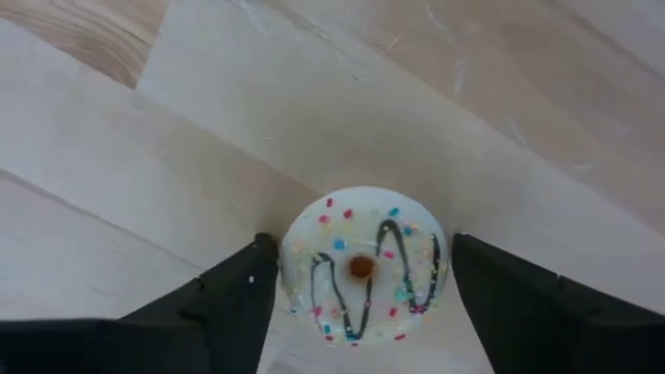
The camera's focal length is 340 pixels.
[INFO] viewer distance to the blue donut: no blue donut in this image
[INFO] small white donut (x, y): [362, 275]
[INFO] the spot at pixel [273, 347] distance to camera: 11.7 centimetres
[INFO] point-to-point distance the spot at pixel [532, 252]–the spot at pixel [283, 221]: 7.9 centimetres
